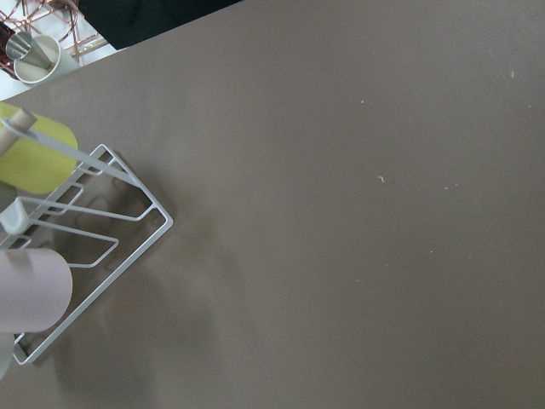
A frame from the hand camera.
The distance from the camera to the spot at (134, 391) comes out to 407 mm.
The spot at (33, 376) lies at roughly 435 mm from the camera.
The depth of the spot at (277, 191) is 418 mm.
